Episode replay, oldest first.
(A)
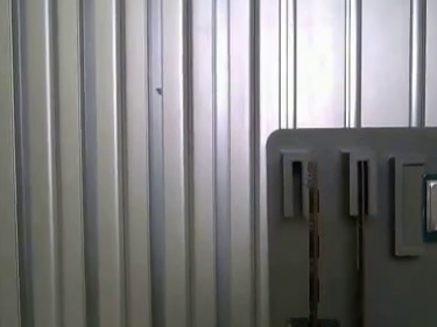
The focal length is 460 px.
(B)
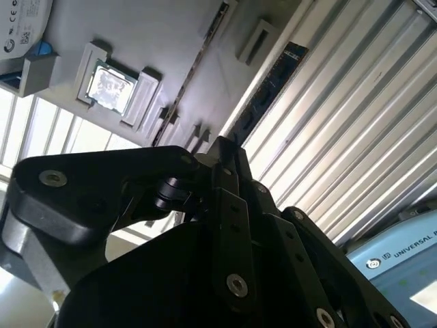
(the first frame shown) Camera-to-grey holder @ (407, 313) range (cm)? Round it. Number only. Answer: 26
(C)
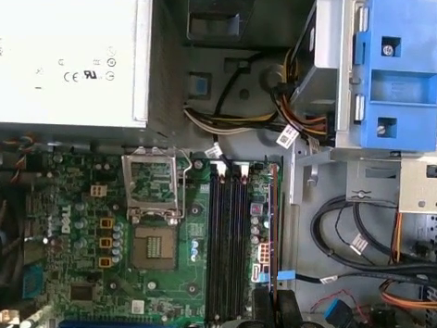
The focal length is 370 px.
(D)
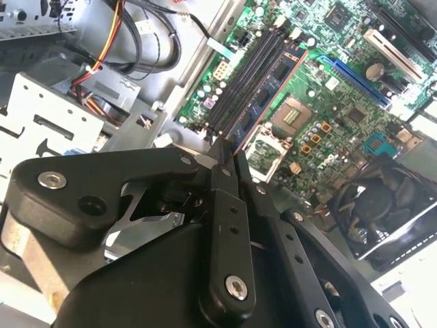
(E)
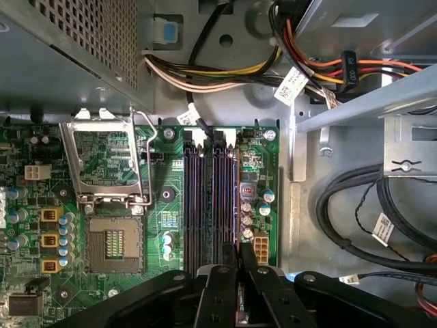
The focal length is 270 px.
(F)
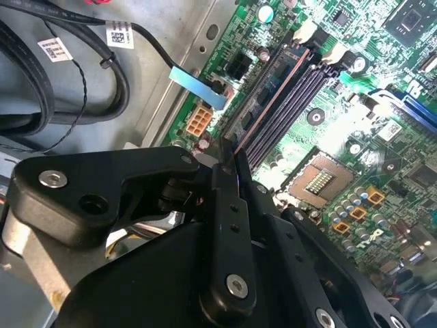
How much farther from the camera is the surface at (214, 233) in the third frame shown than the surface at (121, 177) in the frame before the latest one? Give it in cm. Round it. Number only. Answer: 15
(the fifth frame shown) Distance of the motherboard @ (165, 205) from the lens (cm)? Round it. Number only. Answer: 19
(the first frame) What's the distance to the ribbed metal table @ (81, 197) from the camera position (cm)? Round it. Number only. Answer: 29
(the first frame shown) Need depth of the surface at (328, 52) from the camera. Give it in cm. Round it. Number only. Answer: 27
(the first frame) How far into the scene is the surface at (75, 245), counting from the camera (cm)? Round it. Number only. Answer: 29
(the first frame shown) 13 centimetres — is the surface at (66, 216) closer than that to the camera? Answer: Nope.
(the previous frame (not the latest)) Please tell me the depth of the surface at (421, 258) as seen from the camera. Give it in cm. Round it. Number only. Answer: 20
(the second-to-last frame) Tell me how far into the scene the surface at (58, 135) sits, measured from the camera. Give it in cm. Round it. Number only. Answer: 19
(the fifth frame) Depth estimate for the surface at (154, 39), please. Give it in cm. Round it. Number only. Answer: 20
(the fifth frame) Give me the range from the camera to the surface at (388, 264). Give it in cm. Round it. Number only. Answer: 19
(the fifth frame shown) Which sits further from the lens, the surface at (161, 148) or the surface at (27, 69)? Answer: surface at (161, 148)
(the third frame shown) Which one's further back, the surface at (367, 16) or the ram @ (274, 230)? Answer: ram @ (274, 230)
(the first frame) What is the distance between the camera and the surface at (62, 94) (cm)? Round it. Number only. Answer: 29
